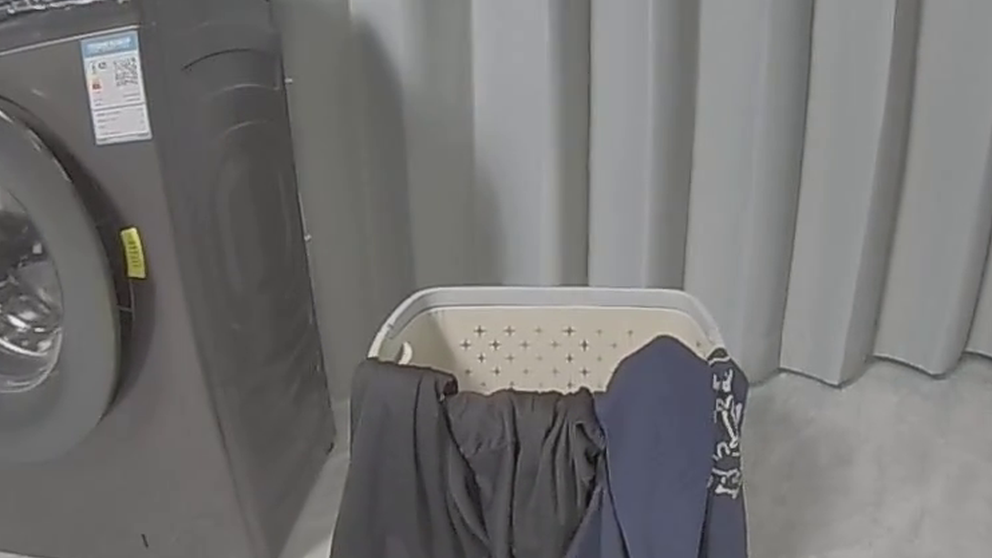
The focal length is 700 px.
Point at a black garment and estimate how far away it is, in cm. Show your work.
Location: (457, 481)
Opposite edges: (346, 479), (584, 513)
Span in pixels = √((584 - 346)² + (513 - 479)²) = 240 px
Real span ≈ 24.2 cm
Depth = focal length · real span / span in pixels = 700 · 24.2 / 240 = 70.6 cm
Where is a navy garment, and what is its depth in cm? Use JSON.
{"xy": [662, 545], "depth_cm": 68.2}
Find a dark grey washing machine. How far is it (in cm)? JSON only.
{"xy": [46, 123], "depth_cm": 63.0}
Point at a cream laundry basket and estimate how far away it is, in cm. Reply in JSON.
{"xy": [501, 337], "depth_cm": 93.2}
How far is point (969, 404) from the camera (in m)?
1.258
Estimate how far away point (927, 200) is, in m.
1.221
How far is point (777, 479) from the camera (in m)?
1.085
